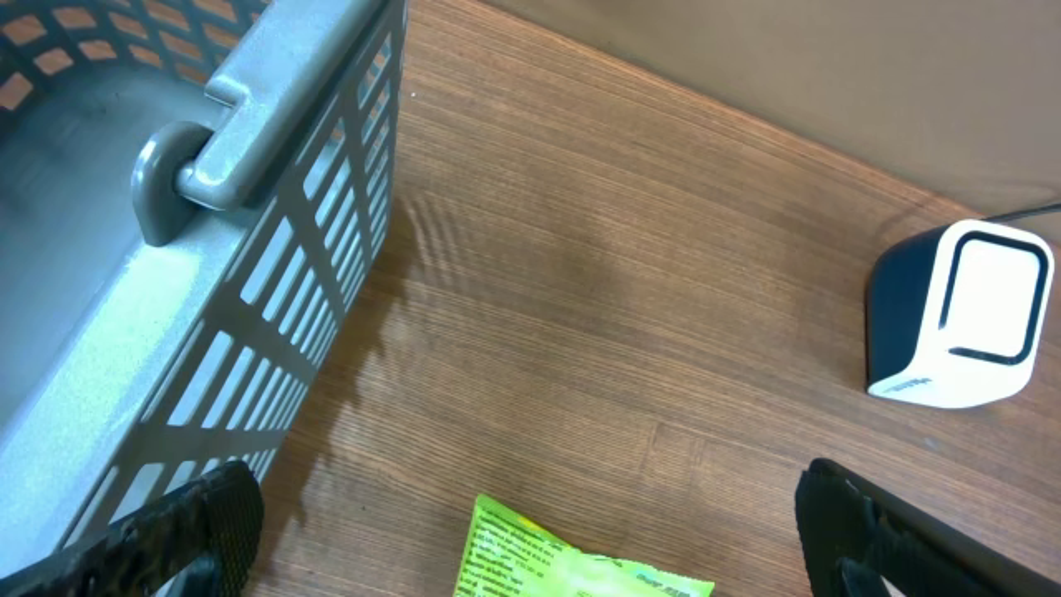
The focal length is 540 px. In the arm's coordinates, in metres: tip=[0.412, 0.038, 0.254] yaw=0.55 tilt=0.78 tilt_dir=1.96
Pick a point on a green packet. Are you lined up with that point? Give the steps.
Green packet: pixel (518, 563)
Spot straight below the gripper: (463, 478)
Error right in the image ≈ 0.032 m
Error up in the image ≈ -0.047 m
Image right, in the arm's axes = (cos(yaw), sin(yaw)) = (cos(0.55), sin(0.55)) = (0.853, 0.523)
Image up, in the arm's axes = (-sin(yaw), cos(yaw)) = (-0.523, 0.853)
Move = error right × image right + error up × image up = 0.032 × (0.853, 0.523) + (-0.047) × (-0.523, 0.853) = (0.052, -0.023) m
Goal = tip + move = (0.412, 0.038) + (0.052, -0.023) = (0.464, 0.015) m
Length of the move = √(0.052² + (-0.023)²) = 0.057 m
Lined up (within 0.02 m)? 0.057 ≥ 0.02, so no
